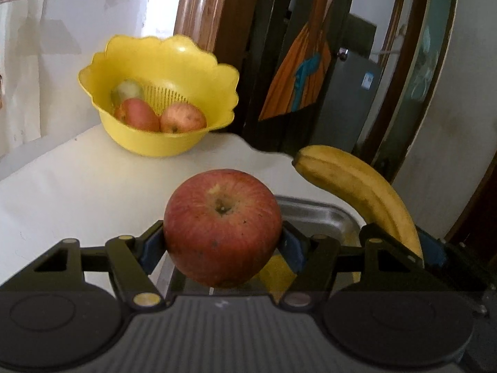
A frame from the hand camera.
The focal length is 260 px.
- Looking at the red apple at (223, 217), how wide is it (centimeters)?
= 5.7
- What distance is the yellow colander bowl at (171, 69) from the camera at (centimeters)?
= 39.7
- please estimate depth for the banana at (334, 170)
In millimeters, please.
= 164
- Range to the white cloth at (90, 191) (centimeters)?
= 26.1
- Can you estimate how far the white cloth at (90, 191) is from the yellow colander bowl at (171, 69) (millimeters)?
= 240
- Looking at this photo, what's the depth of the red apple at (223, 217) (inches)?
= 4.6
